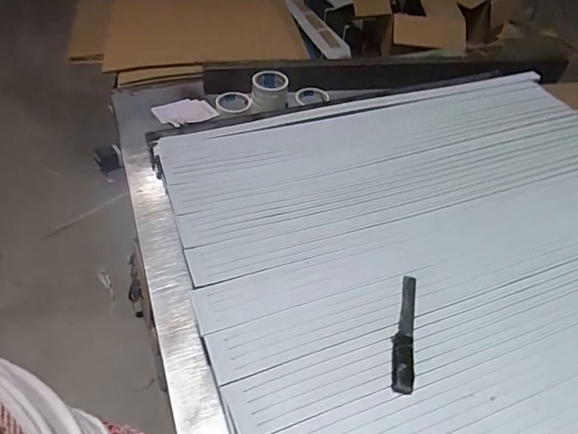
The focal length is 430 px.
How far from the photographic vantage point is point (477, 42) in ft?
8.28

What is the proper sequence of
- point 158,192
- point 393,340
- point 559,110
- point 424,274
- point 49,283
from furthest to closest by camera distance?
1. point 49,283
2. point 559,110
3. point 158,192
4. point 424,274
5. point 393,340

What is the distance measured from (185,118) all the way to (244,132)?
8.77 inches

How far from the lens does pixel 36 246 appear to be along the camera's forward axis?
177.2cm

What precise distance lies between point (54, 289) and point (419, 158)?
59.47 inches

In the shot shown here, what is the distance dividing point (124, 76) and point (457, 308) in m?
1.84

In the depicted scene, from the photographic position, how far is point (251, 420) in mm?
549

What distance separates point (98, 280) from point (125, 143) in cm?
83.9

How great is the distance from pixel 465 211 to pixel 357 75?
493 millimetres

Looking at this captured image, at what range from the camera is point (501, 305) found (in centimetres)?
69.7

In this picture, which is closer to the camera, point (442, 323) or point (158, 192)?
point (442, 323)

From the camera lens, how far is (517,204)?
2.792ft

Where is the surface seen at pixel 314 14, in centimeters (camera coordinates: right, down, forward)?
(15.2, -122.8, 265.5)

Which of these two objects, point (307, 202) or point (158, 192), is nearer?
point (307, 202)

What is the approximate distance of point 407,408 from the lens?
57.9 cm

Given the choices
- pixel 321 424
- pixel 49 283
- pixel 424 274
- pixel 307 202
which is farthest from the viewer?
pixel 49 283

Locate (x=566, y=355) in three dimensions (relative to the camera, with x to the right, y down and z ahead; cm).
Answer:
(41.5, 20.8, 65.0)

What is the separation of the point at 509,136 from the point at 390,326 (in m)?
0.57

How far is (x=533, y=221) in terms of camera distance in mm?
821

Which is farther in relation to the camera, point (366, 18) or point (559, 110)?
point (366, 18)

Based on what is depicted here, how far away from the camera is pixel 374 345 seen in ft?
2.09

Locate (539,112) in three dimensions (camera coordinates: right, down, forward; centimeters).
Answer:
(58.8, -24.5, 102.8)

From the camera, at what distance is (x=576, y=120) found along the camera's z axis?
1029 millimetres
